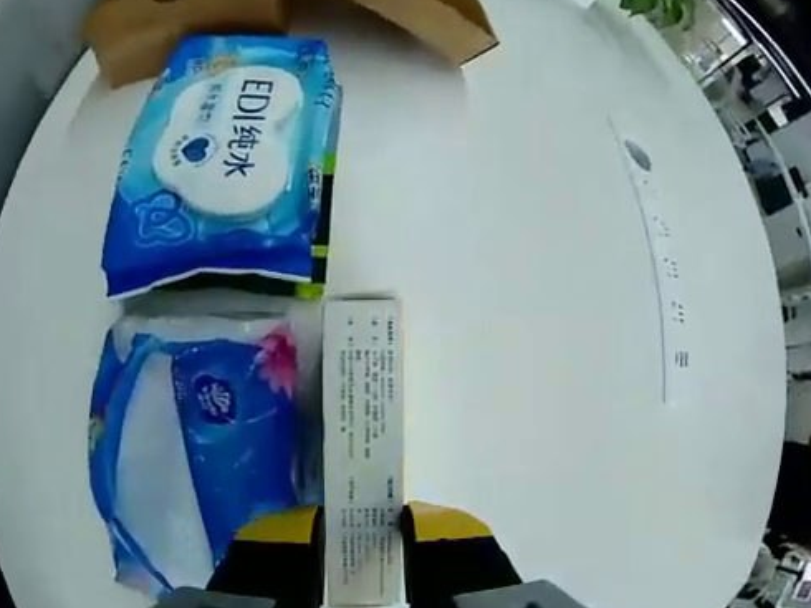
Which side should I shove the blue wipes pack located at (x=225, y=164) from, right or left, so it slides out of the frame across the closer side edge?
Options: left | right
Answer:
right
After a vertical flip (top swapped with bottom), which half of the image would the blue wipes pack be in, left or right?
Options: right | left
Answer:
left
